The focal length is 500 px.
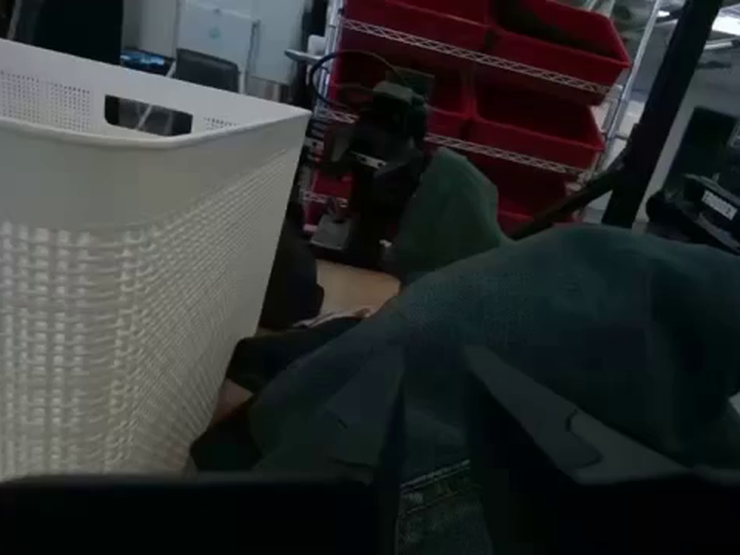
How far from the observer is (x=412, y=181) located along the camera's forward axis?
55.4 centimetres

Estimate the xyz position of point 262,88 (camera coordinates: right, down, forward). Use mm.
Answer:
(-1057, -1867, 4986)

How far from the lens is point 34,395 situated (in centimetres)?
15.1

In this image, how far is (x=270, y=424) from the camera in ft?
0.683

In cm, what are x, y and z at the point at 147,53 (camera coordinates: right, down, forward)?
(-212.0, -213.7, 482.4)

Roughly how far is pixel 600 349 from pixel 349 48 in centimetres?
204.9

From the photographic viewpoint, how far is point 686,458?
0.253 metres

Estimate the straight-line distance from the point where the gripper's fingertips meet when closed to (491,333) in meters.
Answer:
0.115

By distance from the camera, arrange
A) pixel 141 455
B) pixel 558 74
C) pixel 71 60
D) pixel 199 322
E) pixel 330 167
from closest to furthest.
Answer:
pixel 141 455
pixel 199 322
pixel 71 60
pixel 330 167
pixel 558 74

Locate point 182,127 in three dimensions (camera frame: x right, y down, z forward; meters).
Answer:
(-0.175, -0.141, 0.475)

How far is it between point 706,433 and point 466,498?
6.77 inches

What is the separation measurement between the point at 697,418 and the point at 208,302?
0.839 feet

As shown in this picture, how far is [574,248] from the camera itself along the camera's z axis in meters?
0.263

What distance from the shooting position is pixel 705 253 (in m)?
0.262

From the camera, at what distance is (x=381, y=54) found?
2021 millimetres

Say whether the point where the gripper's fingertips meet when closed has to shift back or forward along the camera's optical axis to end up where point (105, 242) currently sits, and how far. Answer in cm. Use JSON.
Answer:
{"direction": "forward", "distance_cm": 2.8}

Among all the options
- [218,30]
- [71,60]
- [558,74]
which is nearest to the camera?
[71,60]

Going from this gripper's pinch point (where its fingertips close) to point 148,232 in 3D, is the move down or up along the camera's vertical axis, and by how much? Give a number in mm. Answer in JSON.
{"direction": "up", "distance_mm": 33}

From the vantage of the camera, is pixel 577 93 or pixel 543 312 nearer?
pixel 543 312

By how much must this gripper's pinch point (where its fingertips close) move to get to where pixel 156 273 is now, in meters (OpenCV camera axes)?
(-0.083, -0.021, 0.054)

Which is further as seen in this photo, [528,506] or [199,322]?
[199,322]

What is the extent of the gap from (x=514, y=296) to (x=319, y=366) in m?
0.095

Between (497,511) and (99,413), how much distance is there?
13.7 centimetres

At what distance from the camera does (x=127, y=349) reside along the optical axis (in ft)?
0.533

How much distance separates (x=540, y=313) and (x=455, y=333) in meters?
0.043

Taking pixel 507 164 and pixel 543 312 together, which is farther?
pixel 507 164

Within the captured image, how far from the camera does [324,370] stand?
0.700ft
